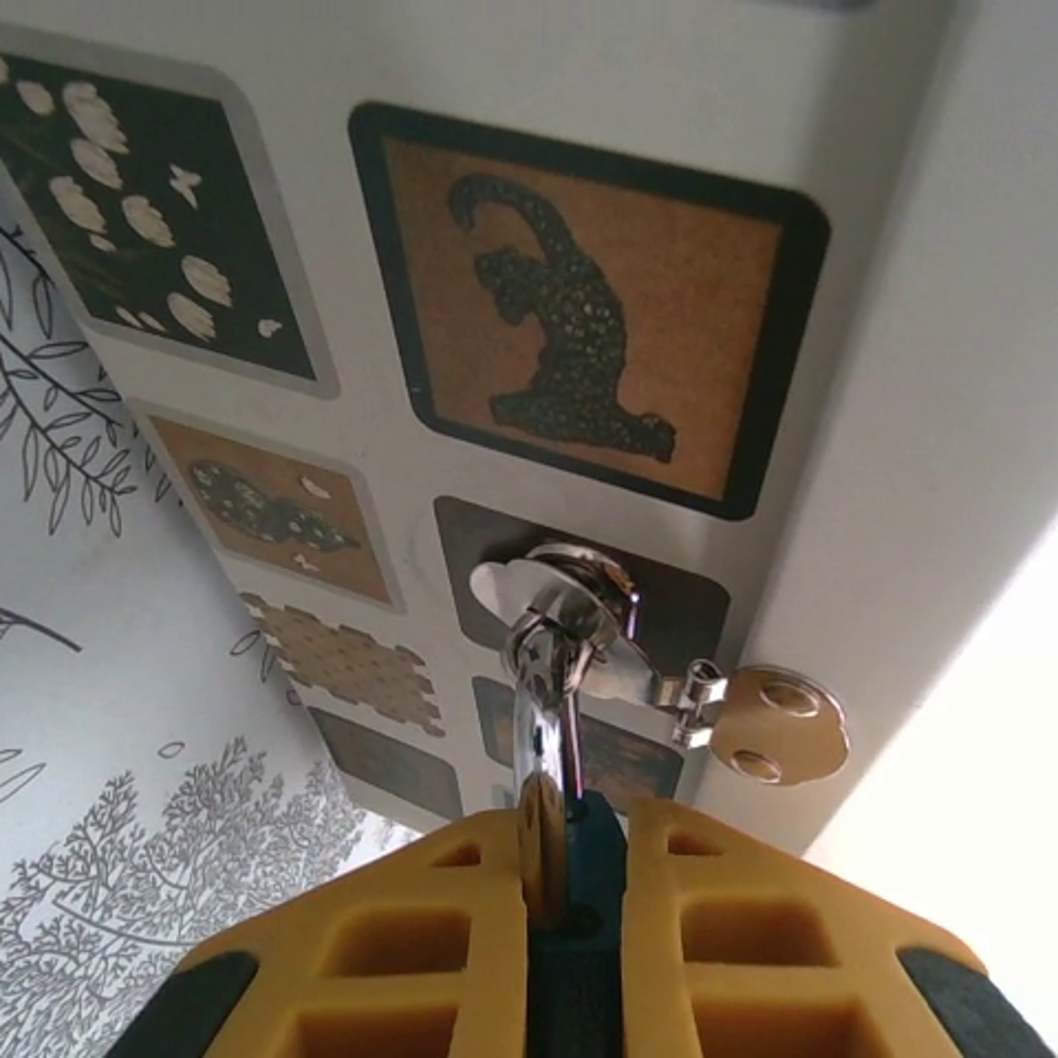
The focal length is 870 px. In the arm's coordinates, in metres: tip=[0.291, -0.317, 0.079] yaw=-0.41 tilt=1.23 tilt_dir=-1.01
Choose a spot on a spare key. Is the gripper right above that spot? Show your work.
Spare key: pixel (776, 724)
Going straight down, the gripper lands at: (89, 641)
Gap right in the image ≈ 0.014 m
Gap up in the image ≈ 0.019 m (measured in the arm's xy plane; from this camera angle, the point appears below the landing spot)
Image right, in the arm's axes = (cos(yaw), sin(yaw)) = (cos(-0.41), sin(-0.41)) = (0.917, -0.399)
Image up, in the arm's axes = (-sin(yaw), cos(yaw)) = (0.399, 0.917)
Move = gap right × image right + gap up × image up = 0.014 × (0.917, -0.399) + 0.019 × (0.399, 0.917) = (0.020, 0.012) m
Goal = tip + move = (0.291, -0.317) + (0.020, 0.012) = (0.311, -0.305) m
Distance to move = √(0.020² + 0.012²) = 0.023 m
Lined up (within 0.02 m)? 0.023 ≥ 0.02, so no
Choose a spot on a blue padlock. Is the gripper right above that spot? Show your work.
Blue padlock: pixel (580, 953)
Going straight down, the gripper lands at: (89, 641)
Gap right in the image ≈ -0.012 m (measured in the arm's xy plane; from this camera angle, the point appears right of the landing spot)
Gap up in the image ≈ 0.024 m (measured in the arm's xy plane; from this camera angle, the point appears below the landing spot)
Image right, in the arm's axes = (cos(yaw), sin(yaw)) = (cos(-0.41), sin(-0.41)) = (0.917, -0.399)
Image up, in the arm's axes = (-sin(yaw), cos(yaw)) = (0.399, 0.917)
Move = gap right × image right + gap up × image up = -0.012 × (0.917, -0.399) + 0.024 × (0.399, 0.917) = (-0.001, 0.027) m
Goal = tip + move = (0.291, -0.317) + (-0.001, 0.027) = (0.290, -0.290) m
Distance to move = √((-0.001)² + 0.027²) = 0.027 m
Lined up (within 0.02 m)? 0.027 ≥ 0.02, so no
